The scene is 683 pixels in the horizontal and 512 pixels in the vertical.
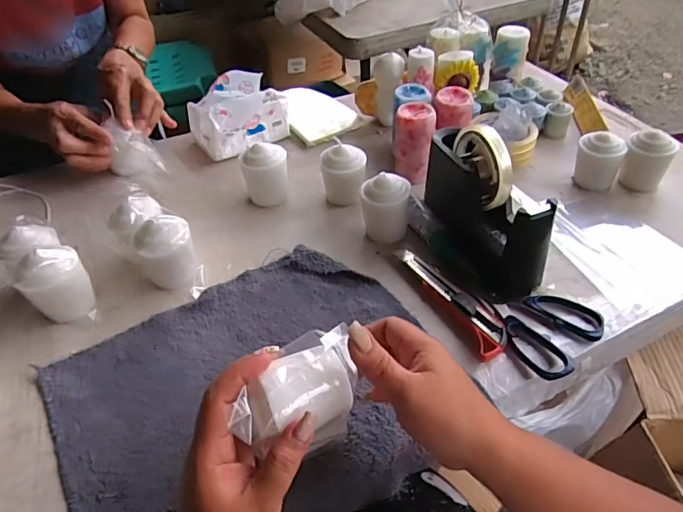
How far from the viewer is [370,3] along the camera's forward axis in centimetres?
121.9

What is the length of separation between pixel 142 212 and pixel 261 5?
1.629m

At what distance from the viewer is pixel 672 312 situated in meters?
0.495

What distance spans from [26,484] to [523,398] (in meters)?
0.409

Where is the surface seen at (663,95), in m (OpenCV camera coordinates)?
(1.591, -0.791, 2.365)

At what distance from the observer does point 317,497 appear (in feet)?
1.315

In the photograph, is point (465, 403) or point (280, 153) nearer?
point (465, 403)

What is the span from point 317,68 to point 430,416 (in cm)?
190.7

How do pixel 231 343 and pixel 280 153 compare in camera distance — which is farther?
pixel 280 153

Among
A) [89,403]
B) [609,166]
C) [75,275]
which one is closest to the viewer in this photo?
[89,403]

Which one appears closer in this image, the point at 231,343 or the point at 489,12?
the point at 231,343

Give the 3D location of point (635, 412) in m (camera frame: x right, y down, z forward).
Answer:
(0.317, 0.169, 0.525)

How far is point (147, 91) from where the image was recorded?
68.9 centimetres

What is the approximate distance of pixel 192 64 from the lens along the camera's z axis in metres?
1.673

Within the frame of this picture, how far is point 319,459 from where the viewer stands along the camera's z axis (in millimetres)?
400

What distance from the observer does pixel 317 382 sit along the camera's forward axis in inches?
12.67

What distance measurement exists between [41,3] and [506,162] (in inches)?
28.24

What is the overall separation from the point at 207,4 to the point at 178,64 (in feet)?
1.289

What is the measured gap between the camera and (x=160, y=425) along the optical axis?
0.429m

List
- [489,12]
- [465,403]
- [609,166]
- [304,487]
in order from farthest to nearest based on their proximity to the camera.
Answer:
[489,12], [609,166], [304,487], [465,403]

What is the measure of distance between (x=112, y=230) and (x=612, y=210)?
59.5 centimetres

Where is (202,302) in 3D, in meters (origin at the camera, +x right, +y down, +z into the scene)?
(-0.142, 0.048, 0.528)

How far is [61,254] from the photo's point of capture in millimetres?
502
